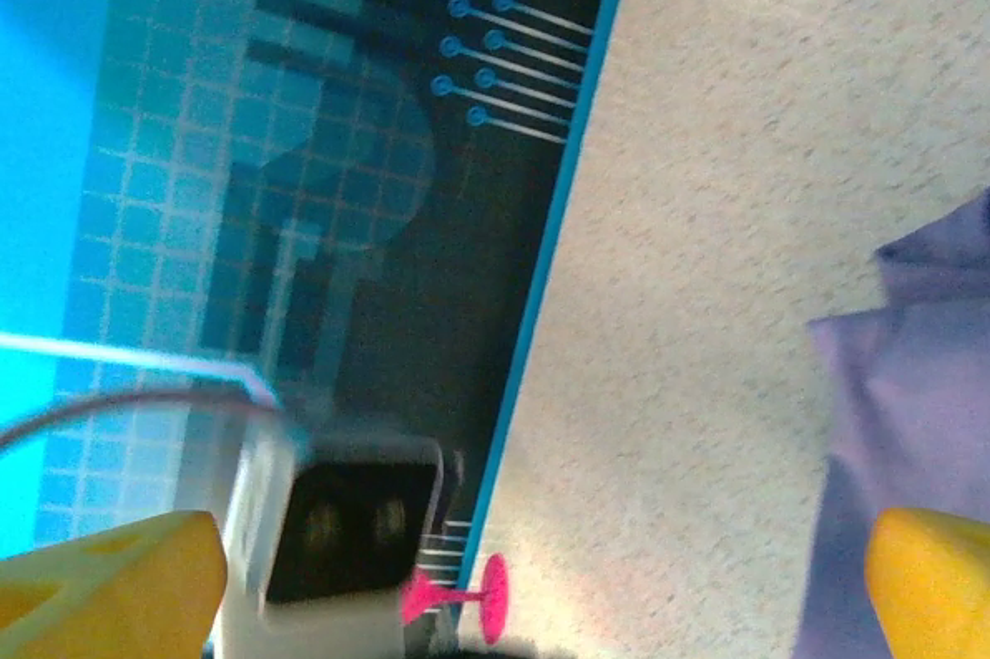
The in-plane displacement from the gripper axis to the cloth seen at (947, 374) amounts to 12 cm to the right and 3 cm down.
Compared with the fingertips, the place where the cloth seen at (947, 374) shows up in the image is higher.
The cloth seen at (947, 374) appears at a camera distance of 19 cm.
